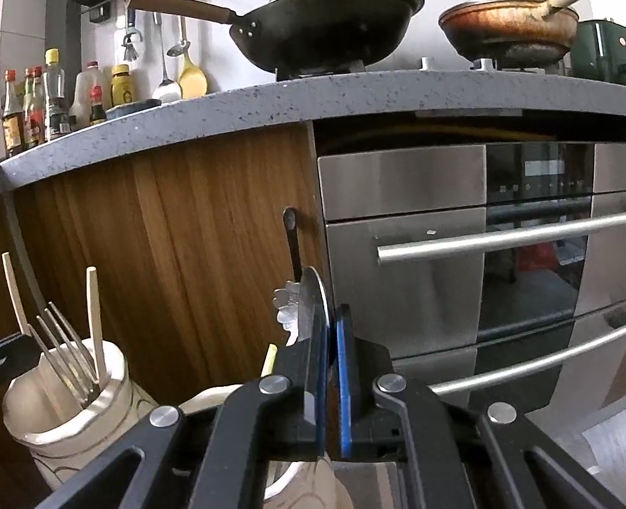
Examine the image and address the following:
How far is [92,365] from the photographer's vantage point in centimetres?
13.4

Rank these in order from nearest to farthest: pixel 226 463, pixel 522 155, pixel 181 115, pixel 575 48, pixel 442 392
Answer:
pixel 226 463
pixel 181 115
pixel 522 155
pixel 442 392
pixel 575 48

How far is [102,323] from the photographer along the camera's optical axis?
46.1 centimetres

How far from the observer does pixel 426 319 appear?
44.8 cm

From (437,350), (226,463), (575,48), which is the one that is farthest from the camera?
(575,48)

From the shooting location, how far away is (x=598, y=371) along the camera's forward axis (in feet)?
1.633

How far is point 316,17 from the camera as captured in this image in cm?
45.4

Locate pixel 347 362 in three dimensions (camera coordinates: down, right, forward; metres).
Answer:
(0.029, 0.009, 0.089)

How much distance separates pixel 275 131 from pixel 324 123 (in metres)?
0.063

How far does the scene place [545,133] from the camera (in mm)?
393

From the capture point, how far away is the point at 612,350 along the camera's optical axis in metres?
0.478

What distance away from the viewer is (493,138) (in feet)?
1.349

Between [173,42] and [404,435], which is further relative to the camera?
[173,42]

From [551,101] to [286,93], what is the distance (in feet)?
1.017

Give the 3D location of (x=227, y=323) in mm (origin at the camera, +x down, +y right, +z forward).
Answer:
(93, -114, 451)

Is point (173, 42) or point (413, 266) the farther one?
point (173, 42)

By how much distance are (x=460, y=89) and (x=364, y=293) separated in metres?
0.269

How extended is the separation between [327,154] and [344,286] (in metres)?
0.161

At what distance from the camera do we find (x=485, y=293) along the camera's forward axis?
1.430 feet

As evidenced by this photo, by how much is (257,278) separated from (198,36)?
77.3 cm

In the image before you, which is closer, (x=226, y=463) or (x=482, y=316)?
(x=226, y=463)

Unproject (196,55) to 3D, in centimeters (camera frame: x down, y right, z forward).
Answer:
(-54.4, -33.2, 81.4)

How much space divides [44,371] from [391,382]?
0.201 metres
